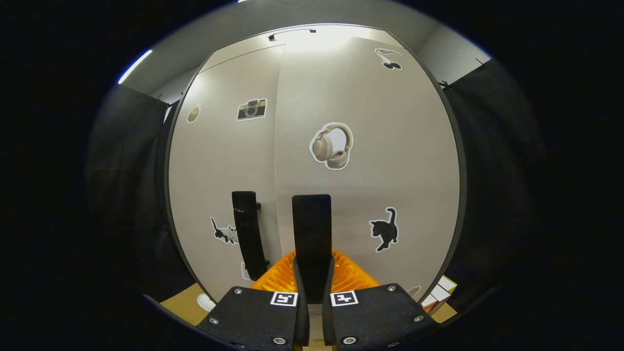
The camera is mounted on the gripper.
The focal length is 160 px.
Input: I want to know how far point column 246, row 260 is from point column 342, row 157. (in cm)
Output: Somewhere around 17.4 cm.
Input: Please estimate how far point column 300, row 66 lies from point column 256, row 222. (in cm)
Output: Roughly 24.9 cm.
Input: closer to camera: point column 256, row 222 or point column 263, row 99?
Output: Point column 256, row 222, I think.
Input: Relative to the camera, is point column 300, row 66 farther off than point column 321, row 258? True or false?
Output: true
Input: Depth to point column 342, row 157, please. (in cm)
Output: Depth: 16.6 cm.
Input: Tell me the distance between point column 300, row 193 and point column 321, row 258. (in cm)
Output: 8.1 cm
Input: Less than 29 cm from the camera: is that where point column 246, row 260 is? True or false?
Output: true
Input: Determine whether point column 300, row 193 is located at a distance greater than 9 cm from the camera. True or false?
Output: true
